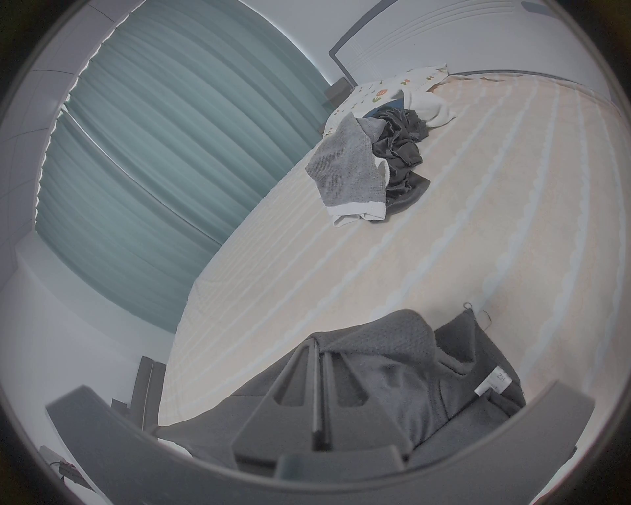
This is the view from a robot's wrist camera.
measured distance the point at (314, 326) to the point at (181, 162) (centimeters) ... 158.3
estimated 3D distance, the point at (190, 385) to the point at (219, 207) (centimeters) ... 133.3
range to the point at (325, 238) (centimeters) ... 35.5
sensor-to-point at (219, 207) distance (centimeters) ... 134.3
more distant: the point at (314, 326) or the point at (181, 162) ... point at (181, 162)
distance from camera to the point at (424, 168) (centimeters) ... 27.2
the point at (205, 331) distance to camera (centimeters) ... 51.9
